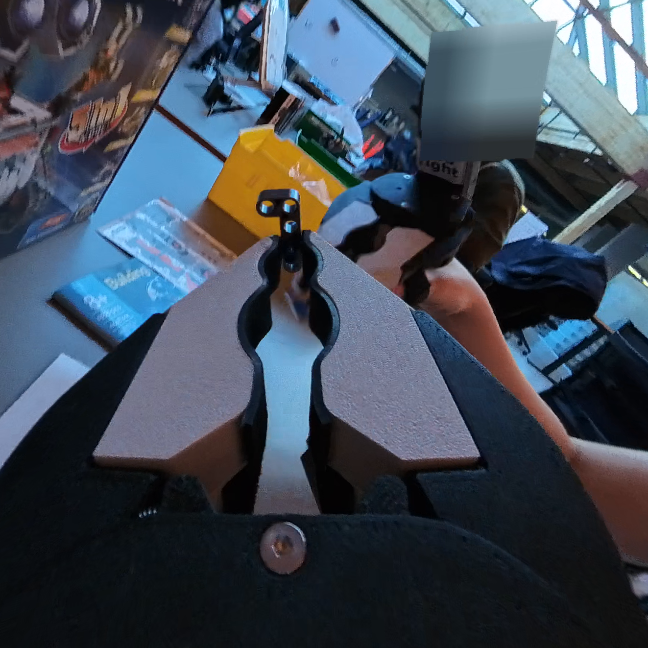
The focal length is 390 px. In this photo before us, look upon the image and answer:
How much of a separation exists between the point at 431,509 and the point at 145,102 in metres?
0.310

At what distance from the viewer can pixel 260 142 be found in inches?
24.65

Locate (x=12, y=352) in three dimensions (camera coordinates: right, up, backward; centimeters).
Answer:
(-17.9, -1.4, -21.5)

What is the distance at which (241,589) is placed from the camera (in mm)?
51

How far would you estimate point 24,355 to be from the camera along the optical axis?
0.717ft

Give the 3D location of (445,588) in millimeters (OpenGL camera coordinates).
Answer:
(14, -30, -53)

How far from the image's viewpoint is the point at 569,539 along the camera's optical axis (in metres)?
0.062

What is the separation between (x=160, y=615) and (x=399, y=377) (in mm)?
52

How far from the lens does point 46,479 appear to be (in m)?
0.063

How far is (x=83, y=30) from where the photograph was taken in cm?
15.4

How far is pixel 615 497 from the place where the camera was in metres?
0.422

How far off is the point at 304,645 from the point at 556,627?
2.8cm

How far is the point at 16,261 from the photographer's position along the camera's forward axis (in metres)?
0.251

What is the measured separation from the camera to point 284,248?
137mm

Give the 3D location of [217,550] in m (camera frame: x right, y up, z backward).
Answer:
(-0.014, -0.028, -0.053)

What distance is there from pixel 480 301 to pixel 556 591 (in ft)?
1.033
